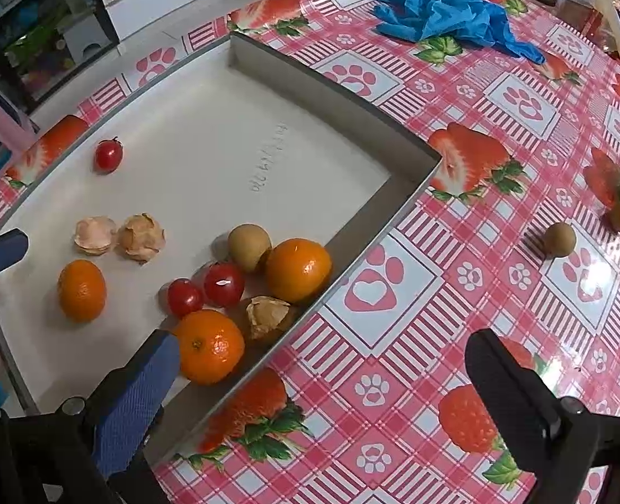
How far apart, point to point, are the lone tomato @ (109, 153) and the spot at (419, 369)?
(A) 25.8 cm
(B) 12.3 cm
Answer: A
Estimate the camera's range to the lone tomato @ (109, 153).
(A) 35.3 cm
(B) 21.6 cm
(C) 57.7 cm
Answer: B
Need the closer of the spot at (213, 211) and the spot at (301, 1) to the camera.
(A) the spot at (213, 211)
(B) the spot at (301, 1)
Answer: A
The shallow white tray @ (256, 126) is how far from the spot at (213, 211)?
(A) 16.4 cm
(B) 3.6 cm
(C) 34.9 cm
(D) 7.7 cm
Answer: D
How far into the scene is the shallow white tray @ (256, 126), counting from the camera?
(A) 11.1 cm
(B) 24.2 cm
Answer: B
Is the spot at (419, 369) or is the spot at (122, 432) the farther one from the camera?
(A) the spot at (122, 432)
(B) the spot at (419, 369)
Answer: B
Now find how far the spot at (213, 3) is from the spot at (122, 432).
(A) 80.1 cm
(B) 370.4 cm
(C) 37.2 cm
(D) 172.3 cm
Answer: D
